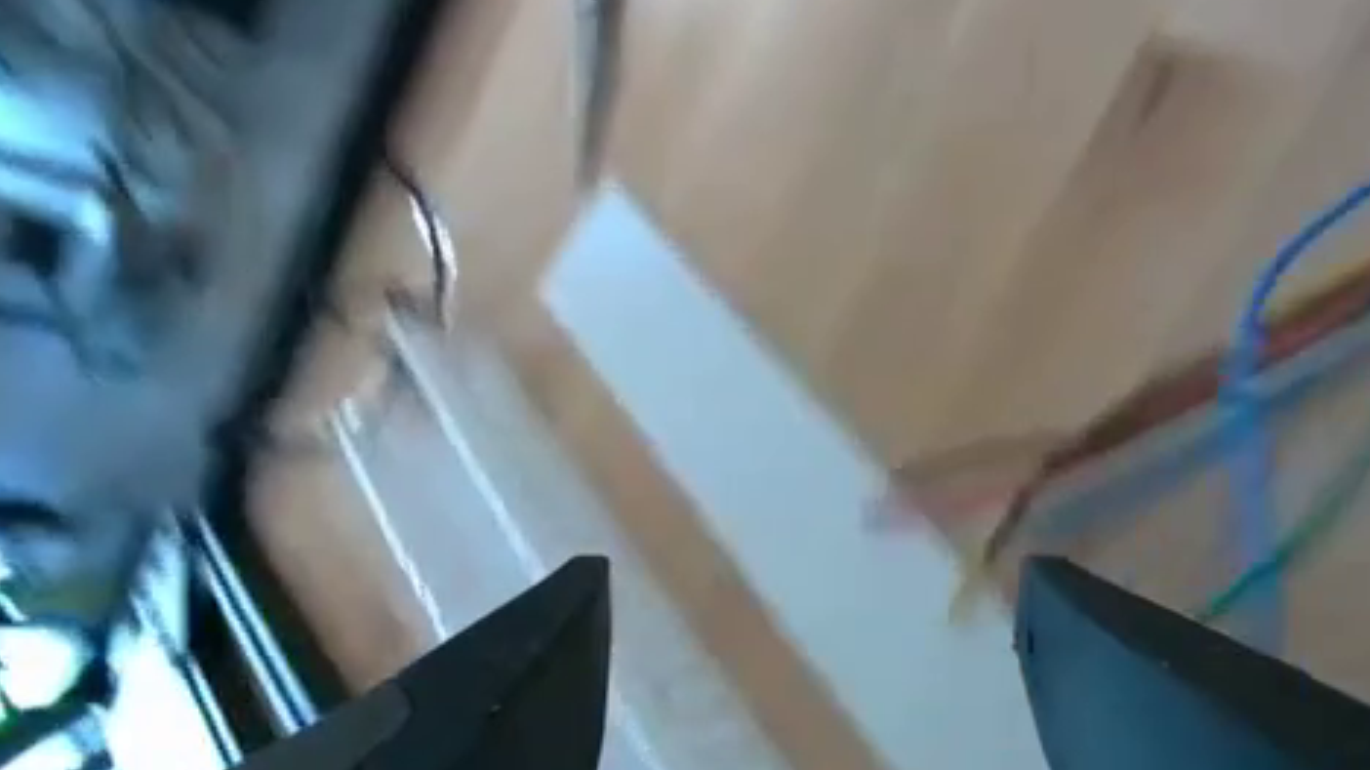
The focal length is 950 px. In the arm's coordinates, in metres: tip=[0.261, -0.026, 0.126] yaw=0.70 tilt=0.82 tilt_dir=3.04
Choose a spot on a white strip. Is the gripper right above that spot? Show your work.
White strip: pixel (777, 472)
Going straight down, the gripper lands at: (1134, 621)
Offset right in the image ≈ -0.100 m
Offset up in the image ≈ 0.046 m
Image right, in the arm's axes = (cos(yaw), sin(yaw)) = (cos(0.70), sin(0.70)) = (0.765, 0.644)
Image up, in the arm's axes = (-sin(yaw), cos(yaw)) = (-0.644, 0.765)
Move = offset right × image right + offset up × image up = -0.100 × (0.765, 0.644) + 0.046 × (-0.644, 0.765) = (-0.106, -0.029) m
Target = tip + move = (0.261, -0.026) + (-0.106, -0.029) = (0.155, -0.055) m
Length of the move = √((-0.106)² + (-0.029)²) = 0.110 m
Lined up (within 0.02 m)? 0.110 ≥ 0.02, so no
